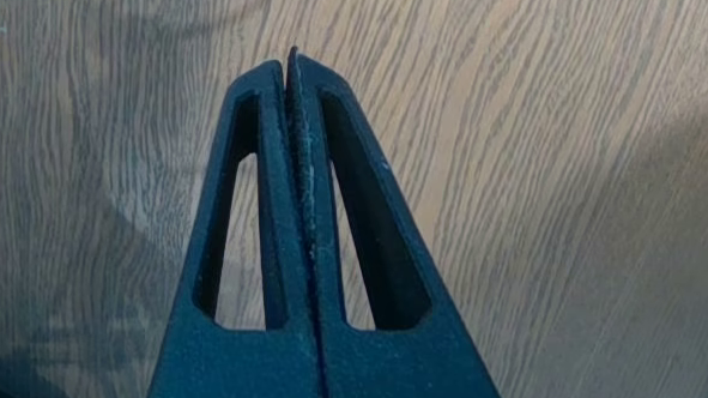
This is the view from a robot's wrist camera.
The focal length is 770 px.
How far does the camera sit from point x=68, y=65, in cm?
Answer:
41.9 cm
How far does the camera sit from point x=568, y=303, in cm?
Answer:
55.6 cm
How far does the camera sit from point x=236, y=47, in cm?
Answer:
42.8 cm
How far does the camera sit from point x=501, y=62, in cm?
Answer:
45.7 cm
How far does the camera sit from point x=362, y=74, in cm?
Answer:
44.9 cm
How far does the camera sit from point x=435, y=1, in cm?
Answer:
43.2 cm
